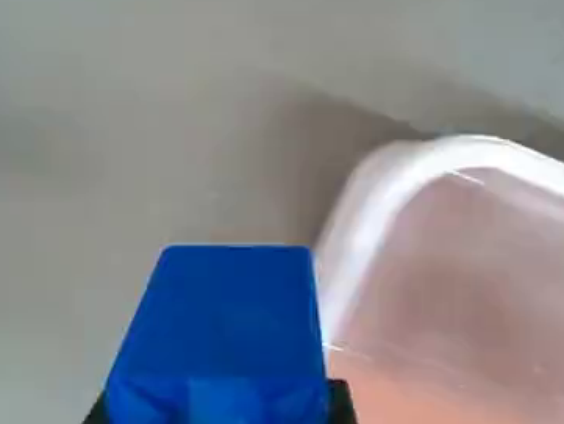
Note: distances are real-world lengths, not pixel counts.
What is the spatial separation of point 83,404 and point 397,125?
333mm

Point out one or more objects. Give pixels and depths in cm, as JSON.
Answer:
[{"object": "blue toy", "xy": [217, 396], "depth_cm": 11.8}, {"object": "bin", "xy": [541, 327], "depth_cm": 50.3}]

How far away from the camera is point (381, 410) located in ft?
1.674

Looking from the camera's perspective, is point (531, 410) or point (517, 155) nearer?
point (517, 155)

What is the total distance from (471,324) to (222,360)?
412mm

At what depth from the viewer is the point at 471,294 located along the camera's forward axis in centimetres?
48.9

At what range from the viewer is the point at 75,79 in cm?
41.6

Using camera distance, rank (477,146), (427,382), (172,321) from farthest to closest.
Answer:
(427,382)
(477,146)
(172,321)

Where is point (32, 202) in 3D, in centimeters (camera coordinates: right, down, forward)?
(-18.3, -0.7, 43.7)

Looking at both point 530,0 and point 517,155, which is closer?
point 517,155

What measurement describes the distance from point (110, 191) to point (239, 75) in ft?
0.415

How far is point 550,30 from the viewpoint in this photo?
0.437 metres

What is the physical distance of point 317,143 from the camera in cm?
44.4

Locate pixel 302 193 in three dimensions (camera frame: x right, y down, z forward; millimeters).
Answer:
(15, -14, 454)

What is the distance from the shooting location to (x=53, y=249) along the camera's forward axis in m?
0.449

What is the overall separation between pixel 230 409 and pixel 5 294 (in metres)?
0.394

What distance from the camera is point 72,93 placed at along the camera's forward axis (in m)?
0.418

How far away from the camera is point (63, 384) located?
482 millimetres
